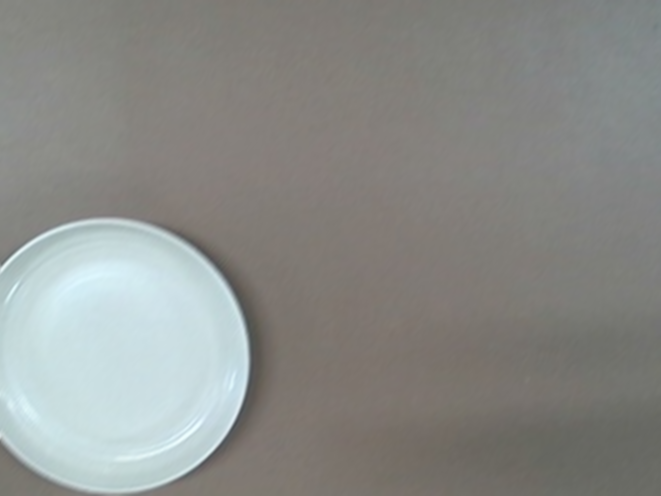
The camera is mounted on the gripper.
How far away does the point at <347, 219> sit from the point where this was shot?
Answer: 21.8in.
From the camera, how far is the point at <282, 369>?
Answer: 21.9in.
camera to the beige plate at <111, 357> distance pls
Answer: 21.3in.
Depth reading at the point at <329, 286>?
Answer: 21.9in.
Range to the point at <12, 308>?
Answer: 20.7in.
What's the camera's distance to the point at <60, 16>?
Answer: 20.7in.
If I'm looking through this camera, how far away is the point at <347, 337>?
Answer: 22.0in.
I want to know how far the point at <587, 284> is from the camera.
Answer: 22.5in.
